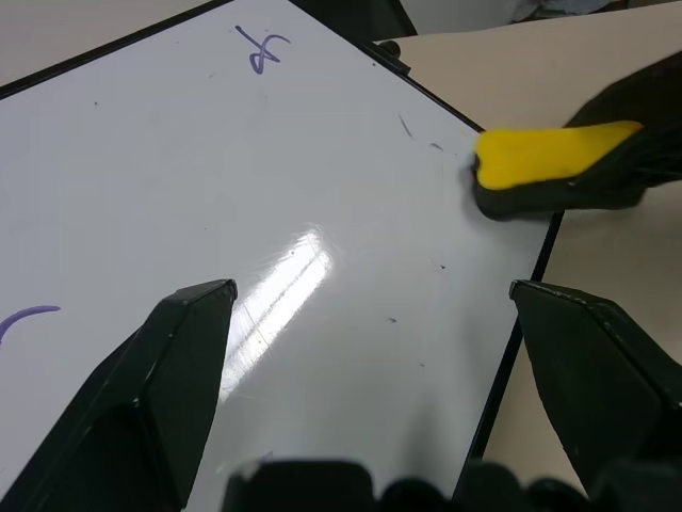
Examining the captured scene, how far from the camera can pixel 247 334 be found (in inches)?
5.12

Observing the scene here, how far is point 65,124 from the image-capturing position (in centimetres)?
14.7

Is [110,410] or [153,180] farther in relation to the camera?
[153,180]

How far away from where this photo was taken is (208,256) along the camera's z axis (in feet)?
0.455

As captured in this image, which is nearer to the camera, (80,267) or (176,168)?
(80,267)

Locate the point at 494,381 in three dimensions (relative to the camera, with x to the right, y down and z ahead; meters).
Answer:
(0.054, 0.043, 0.146)

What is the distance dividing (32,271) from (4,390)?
34 millimetres

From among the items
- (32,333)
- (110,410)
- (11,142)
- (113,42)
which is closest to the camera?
(110,410)

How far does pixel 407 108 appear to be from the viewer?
0.210 meters

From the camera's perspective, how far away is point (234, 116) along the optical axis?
0.173 meters

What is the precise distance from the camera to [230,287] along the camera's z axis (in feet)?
0.342

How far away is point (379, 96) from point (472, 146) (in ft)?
0.173

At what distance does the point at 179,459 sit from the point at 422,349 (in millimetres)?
94

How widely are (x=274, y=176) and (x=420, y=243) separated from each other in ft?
0.208

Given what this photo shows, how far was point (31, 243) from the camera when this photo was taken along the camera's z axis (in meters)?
0.124

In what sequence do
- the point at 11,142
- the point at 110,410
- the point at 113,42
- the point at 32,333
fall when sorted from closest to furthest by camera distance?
1. the point at 110,410
2. the point at 32,333
3. the point at 11,142
4. the point at 113,42

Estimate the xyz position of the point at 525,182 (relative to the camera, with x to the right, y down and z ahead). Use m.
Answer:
(0.077, -0.031, 0.174)

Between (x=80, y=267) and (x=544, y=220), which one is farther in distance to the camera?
(x=544, y=220)

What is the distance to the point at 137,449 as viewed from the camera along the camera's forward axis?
0.206 ft

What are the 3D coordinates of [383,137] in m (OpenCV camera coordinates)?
(0.019, -0.056, 0.194)

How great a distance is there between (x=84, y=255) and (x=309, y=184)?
8.2 cm

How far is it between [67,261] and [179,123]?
0.069 meters

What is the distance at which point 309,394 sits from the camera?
126 mm
